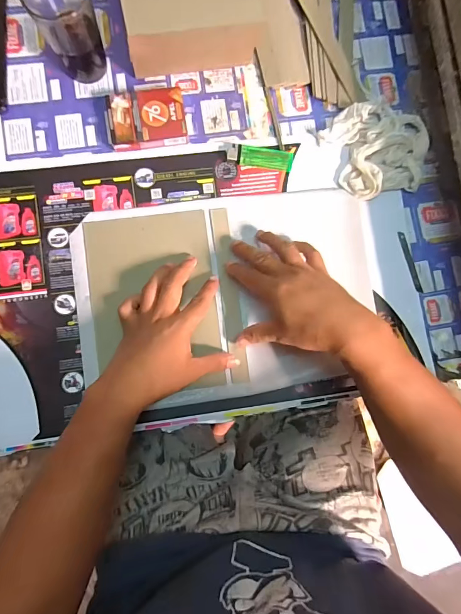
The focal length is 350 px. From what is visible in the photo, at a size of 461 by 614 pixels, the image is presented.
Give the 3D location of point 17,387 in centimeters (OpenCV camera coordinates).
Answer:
(-23.8, 9.0, 39.3)

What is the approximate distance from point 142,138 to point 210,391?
1.006 ft

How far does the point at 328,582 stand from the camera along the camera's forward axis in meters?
0.319

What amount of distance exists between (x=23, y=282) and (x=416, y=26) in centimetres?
60.0

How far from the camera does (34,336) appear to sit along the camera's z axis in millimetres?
400

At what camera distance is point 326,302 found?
331 millimetres

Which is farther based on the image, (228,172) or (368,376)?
(228,172)

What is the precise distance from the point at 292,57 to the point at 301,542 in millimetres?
570

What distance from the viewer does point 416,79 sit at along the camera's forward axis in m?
0.462

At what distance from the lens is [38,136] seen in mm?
422

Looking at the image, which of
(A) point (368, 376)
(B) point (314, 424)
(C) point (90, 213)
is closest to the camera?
(A) point (368, 376)

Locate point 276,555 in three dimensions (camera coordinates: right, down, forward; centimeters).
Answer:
(4.7, 25.6, 36.0)

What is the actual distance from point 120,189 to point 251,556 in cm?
42.9

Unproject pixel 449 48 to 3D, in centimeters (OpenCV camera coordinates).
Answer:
(24.1, -28.5, 38.6)

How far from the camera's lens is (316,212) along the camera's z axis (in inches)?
17.26

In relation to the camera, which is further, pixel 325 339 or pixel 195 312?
pixel 195 312

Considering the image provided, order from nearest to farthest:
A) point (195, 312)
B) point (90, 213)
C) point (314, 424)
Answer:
point (195, 312) < point (90, 213) < point (314, 424)

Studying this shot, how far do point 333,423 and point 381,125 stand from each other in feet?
1.262

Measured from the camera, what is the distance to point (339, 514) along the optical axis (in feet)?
1.379

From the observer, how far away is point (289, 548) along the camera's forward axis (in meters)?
0.367

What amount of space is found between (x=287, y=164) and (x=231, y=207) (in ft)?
0.293

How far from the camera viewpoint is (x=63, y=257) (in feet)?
1.351

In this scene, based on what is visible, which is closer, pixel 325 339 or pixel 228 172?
pixel 325 339
